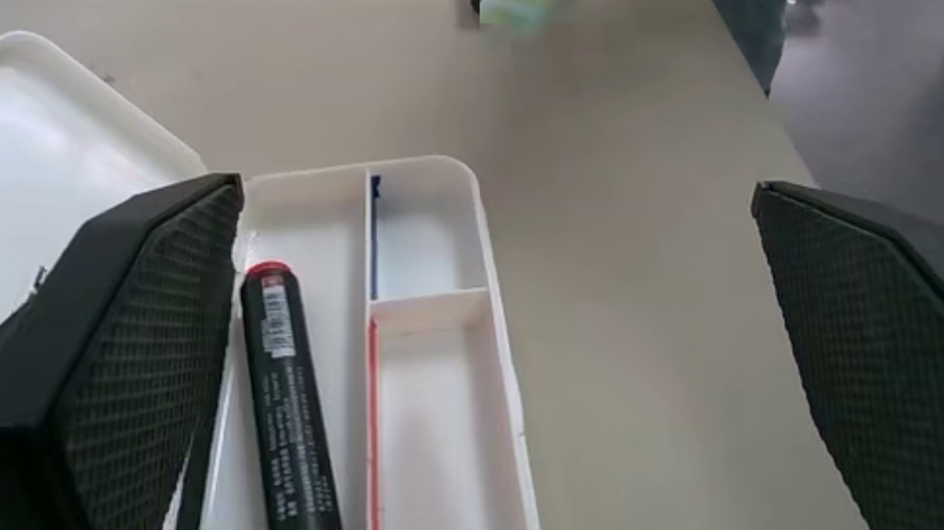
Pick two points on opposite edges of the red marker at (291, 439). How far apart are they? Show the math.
True size ≈ 1.7 cm
Endpoints: (260, 443), (325, 435)
Size in pixels = √((325 − 260)² + (443 − 435)²) = 65 px
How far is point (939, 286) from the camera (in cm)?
6.6
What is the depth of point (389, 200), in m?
0.276
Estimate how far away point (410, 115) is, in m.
0.322
